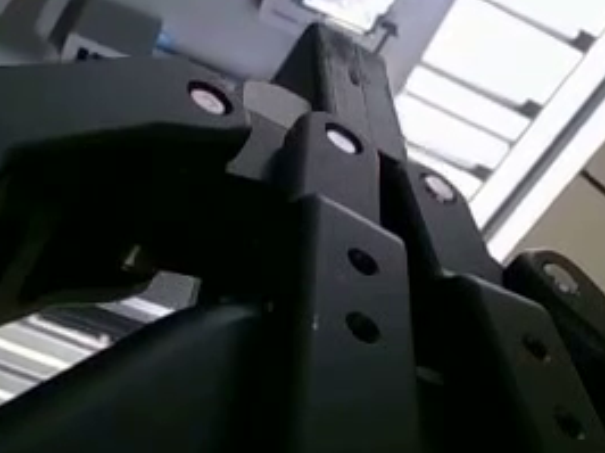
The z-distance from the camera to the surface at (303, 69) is 149 millimetres.
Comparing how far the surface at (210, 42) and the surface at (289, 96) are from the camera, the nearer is the surface at (289, 96).
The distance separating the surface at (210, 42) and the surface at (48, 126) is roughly 292 millimetres.
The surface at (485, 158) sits 423 millimetres from the camera.
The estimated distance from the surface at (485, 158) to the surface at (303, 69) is 287 millimetres.
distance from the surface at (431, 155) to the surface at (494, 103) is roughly 39 millimetres
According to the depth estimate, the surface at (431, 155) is 422 millimetres from the camera.
